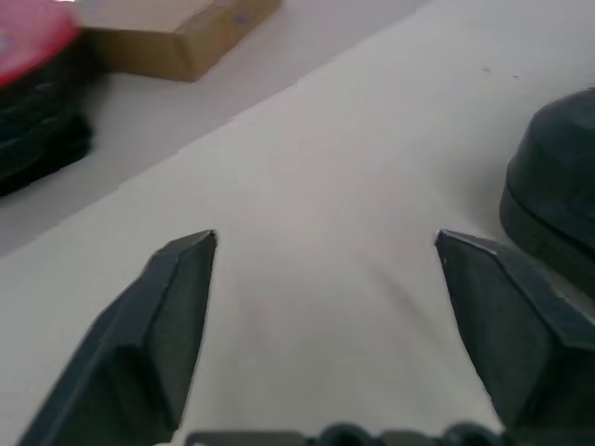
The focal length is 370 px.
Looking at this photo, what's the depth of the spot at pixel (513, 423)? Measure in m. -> Around 0.068 metres.
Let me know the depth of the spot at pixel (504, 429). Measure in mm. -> 71 millimetres or so.
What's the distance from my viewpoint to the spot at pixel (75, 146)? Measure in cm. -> The depth is 28.7 centimetres.
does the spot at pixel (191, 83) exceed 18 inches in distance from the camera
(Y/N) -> N.
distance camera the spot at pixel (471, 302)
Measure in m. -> About 0.084 metres from the camera.
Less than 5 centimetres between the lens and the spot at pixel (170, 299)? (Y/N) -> N.
